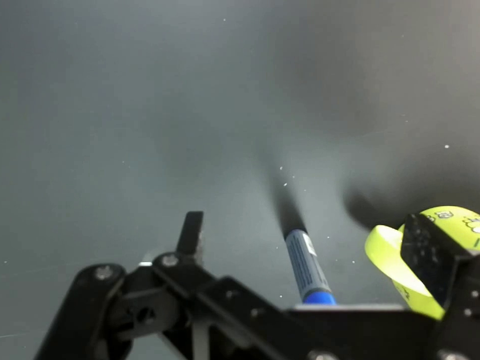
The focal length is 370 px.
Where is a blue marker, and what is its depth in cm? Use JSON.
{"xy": [316, 294], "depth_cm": 20.4}
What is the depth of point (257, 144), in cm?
27.4
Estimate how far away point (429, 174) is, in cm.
27.7
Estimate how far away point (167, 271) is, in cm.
11.0
